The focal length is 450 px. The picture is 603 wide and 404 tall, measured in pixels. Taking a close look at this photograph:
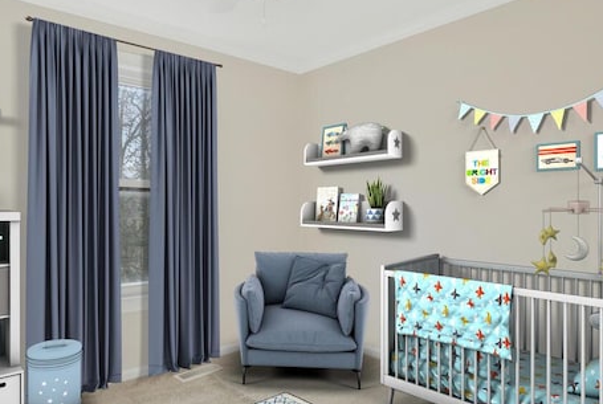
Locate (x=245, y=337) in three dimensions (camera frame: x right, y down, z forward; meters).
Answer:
(-0.37, 0.89, 2.94)

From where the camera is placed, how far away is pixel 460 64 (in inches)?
125

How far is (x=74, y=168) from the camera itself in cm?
270

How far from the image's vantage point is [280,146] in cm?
410

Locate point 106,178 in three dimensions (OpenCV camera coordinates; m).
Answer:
(-1.28, -0.16, 2.82)

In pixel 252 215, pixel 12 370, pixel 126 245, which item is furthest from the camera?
pixel 252 215

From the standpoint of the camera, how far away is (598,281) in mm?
2610

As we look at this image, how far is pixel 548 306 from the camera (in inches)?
94.5

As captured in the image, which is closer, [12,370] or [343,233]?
[12,370]

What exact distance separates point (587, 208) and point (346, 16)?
6.24ft

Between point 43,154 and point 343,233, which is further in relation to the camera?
point 343,233

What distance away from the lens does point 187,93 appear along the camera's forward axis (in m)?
3.30

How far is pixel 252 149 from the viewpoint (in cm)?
386

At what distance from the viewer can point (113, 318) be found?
2.86m

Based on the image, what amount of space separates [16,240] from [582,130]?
10.4ft

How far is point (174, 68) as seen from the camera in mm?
3220

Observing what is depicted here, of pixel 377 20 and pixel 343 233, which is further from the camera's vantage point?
pixel 343 233

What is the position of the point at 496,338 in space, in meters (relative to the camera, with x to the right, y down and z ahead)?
(0.93, 0.66, 2.27)

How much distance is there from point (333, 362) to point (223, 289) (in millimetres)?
1132

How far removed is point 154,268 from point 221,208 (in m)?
0.78

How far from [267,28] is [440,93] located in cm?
135

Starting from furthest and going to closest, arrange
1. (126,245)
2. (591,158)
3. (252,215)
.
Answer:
(252,215)
(126,245)
(591,158)

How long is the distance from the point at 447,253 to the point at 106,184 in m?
2.36
